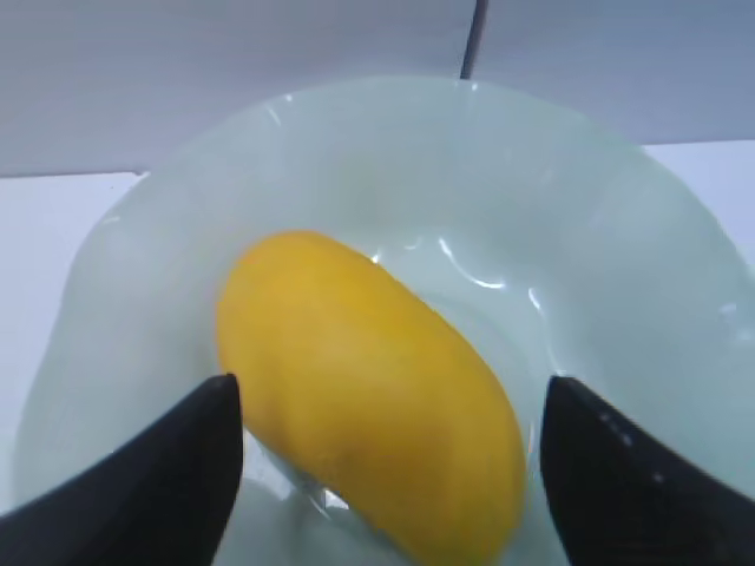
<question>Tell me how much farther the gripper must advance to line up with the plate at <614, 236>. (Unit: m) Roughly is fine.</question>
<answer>0.12</answer>
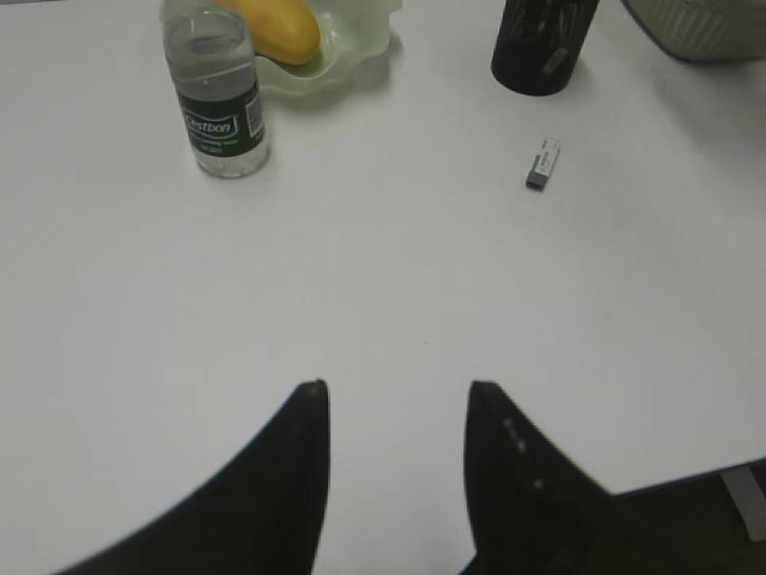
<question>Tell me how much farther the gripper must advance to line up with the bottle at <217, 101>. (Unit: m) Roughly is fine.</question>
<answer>0.33</answer>
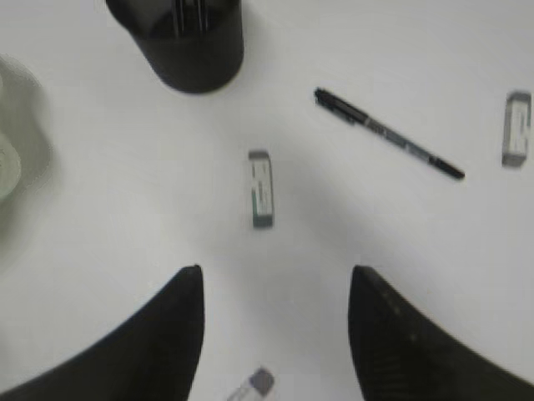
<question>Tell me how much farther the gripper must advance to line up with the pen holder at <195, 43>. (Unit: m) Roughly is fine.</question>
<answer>0.21</answer>
